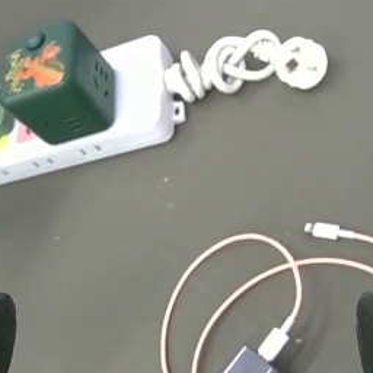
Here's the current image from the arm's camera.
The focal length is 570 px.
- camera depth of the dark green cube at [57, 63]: 360 mm.
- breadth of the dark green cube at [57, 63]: 79 mm.
